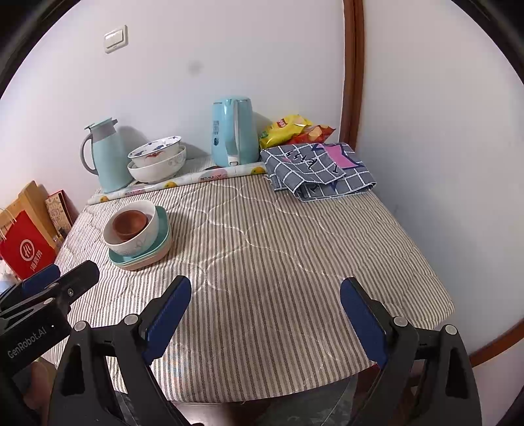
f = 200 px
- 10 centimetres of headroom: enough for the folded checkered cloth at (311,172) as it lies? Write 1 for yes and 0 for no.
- 1
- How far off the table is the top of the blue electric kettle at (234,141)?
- It reaches 20.2 centimetres.
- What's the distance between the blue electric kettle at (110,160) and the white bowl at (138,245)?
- approx 40.4 centimetres
